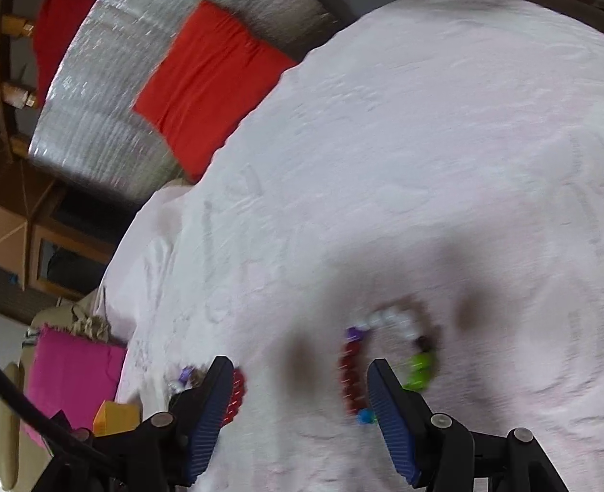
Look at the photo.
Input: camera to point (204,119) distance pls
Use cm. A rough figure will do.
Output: Point (204,119) sits about 66 cm away.
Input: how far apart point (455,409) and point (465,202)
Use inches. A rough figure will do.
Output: It comes to 4 in.
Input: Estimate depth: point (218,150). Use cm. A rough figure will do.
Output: 62 cm, roughly.
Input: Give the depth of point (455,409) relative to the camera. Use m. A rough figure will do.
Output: Estimated at 0.11 m.
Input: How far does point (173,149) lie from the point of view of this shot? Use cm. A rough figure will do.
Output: About 74 cm.
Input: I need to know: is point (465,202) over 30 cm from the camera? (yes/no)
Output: No
